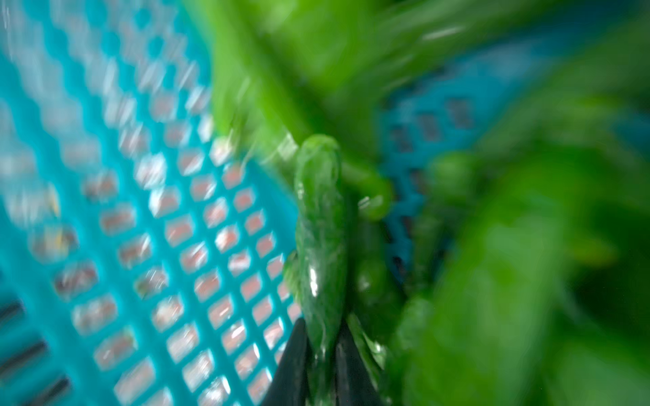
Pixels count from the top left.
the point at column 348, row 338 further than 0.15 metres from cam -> no
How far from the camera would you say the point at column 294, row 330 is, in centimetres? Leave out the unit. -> 8.5
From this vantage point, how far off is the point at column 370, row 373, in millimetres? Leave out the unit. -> 93
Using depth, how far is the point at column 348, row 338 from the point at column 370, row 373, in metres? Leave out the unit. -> 0.027
